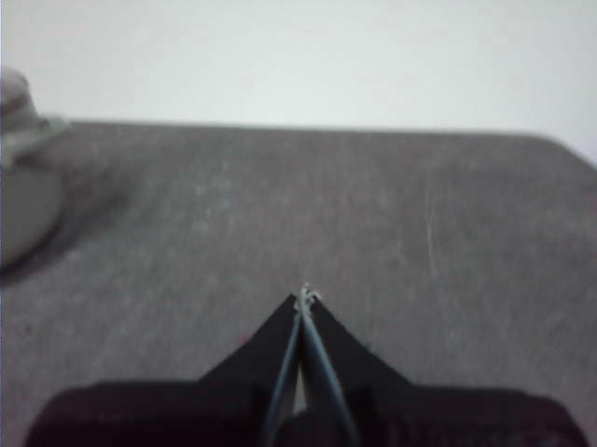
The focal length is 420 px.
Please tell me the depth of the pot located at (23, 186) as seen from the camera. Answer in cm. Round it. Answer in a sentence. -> In camera coordinates, the pot located at (23, 186) has a depth of 35 cm.
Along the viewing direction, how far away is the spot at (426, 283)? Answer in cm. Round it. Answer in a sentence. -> Relative to the camera, the spot at (426, 283) sits at a depth of 37 cm.
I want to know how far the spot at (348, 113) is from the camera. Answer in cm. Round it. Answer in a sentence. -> The spot at (348, 113) has a depth from the camera of 75 cm.
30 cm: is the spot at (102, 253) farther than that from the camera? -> Yes.
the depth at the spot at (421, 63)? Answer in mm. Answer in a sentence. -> In camera coordinates, the spot at (421, 63) has a depth of 703 mm.
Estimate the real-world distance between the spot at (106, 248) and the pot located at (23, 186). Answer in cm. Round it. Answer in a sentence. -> distance from the spot at (106, 248) to the pot located at (23, 186) is roughly 9 cm
